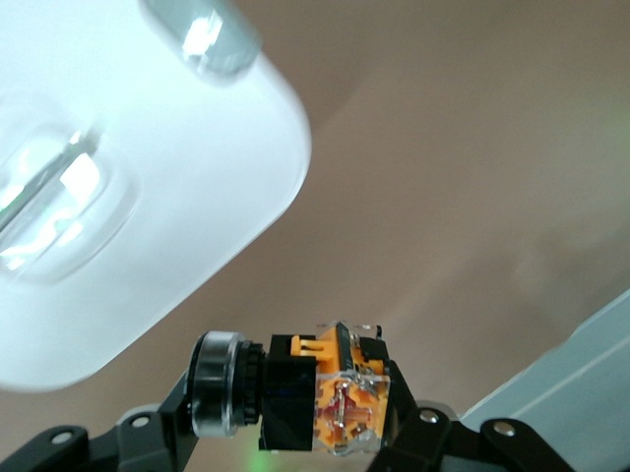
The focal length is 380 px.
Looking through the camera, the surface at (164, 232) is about 27.2 cm away.
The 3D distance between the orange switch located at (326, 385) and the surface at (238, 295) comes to 39.2 cm.
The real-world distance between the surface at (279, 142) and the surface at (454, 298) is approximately 41.6 cm.
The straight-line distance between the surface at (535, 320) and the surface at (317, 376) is 62.2 cm.
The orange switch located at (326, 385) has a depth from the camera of 11.9 cm.
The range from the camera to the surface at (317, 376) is 11.9 cm.
